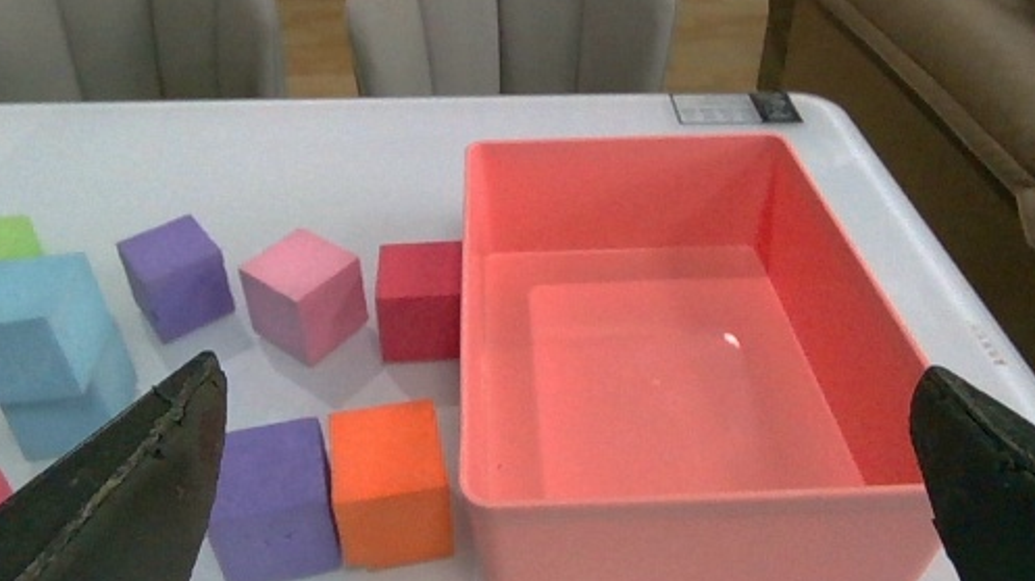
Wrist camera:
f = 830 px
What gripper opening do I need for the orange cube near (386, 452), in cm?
5.8 cm
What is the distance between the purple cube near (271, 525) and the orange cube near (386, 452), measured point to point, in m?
0.067 m
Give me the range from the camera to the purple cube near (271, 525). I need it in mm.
419 mm
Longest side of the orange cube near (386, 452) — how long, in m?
0.085 m
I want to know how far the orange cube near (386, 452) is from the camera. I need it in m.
0.444 m
